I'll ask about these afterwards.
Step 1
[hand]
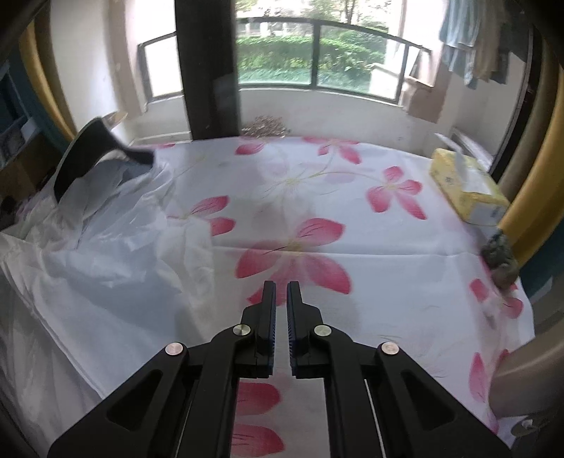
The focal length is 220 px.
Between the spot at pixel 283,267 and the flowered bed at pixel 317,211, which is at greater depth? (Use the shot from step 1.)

the flowered bed at pixel 317,211

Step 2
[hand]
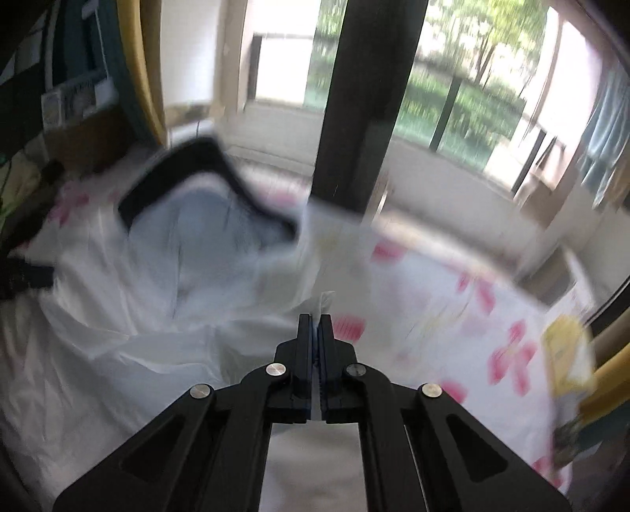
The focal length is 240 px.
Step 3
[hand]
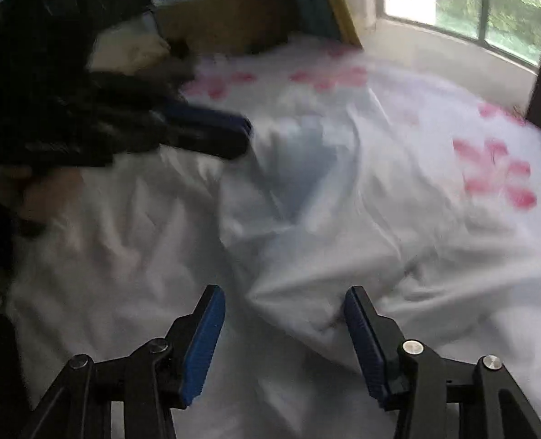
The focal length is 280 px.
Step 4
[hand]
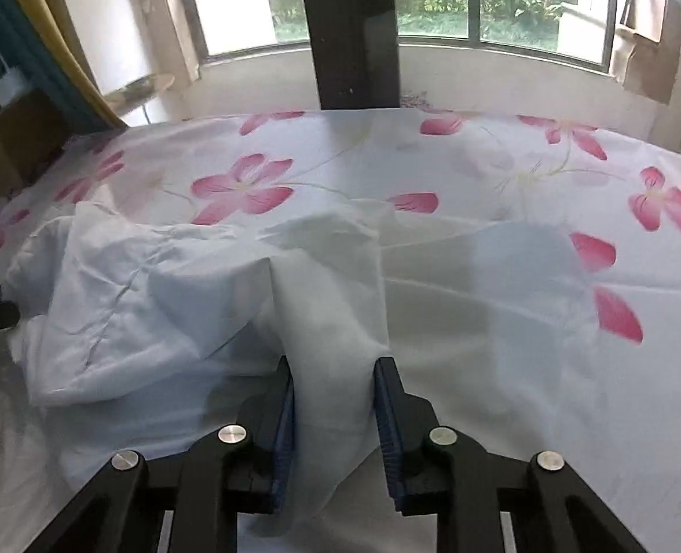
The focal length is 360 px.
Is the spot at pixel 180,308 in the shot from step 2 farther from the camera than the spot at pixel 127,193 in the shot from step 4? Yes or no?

no

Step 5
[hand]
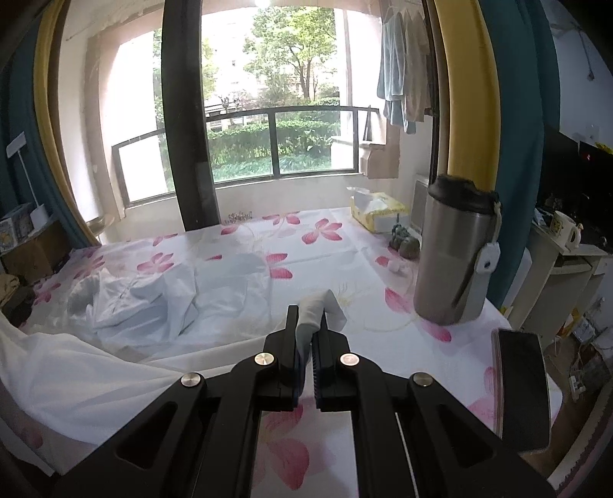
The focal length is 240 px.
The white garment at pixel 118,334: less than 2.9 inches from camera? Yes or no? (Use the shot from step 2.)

no

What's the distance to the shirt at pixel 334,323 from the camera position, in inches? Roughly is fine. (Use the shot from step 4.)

5 inches

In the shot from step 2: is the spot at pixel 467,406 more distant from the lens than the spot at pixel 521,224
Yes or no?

no

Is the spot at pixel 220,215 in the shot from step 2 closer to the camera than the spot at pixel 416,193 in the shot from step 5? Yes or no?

yes

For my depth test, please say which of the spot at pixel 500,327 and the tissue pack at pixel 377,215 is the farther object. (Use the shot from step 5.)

the tissue pack at pixel 377,215

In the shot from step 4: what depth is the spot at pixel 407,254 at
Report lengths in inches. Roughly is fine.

8 inches

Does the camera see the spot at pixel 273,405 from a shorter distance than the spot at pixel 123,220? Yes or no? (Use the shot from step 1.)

yes

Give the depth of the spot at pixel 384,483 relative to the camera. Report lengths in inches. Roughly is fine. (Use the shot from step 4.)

4 inches

